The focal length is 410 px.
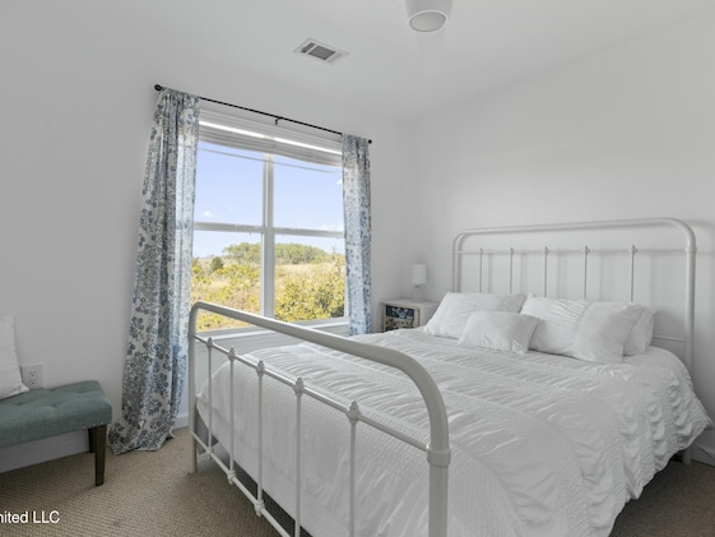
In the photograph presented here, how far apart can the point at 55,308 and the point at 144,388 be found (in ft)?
2.23

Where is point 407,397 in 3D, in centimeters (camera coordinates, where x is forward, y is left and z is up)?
(147, -18, -46)

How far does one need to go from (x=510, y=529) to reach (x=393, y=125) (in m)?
3.60

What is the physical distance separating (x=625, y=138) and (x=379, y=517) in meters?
2.72

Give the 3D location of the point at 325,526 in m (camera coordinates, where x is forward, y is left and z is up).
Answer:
(1.30, 0.10, -0.82)

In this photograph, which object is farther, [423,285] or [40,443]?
[423,285]

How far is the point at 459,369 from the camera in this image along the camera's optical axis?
1966mm

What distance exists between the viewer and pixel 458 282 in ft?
11.7

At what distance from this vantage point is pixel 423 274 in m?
3.72

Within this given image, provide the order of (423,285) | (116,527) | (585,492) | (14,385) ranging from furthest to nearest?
(423,285) > (14,385) > (116,527) > (585,492)

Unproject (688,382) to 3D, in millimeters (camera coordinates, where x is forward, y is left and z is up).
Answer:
(2221, -1793, -613)

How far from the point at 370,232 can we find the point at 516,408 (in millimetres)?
2408

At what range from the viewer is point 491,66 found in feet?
9.59

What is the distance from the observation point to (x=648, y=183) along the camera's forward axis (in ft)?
8.38

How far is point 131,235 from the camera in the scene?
2570mm

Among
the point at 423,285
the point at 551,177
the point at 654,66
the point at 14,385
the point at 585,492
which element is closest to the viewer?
the point at 585,492

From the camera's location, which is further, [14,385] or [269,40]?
[269,40]

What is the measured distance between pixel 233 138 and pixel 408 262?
195 centimetres

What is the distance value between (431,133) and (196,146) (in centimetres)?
216

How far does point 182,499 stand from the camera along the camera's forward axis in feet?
6.34

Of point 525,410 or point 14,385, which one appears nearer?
point 525,410

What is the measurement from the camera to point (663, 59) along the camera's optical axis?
2490mm

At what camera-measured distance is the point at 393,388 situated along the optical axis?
5.22 feet
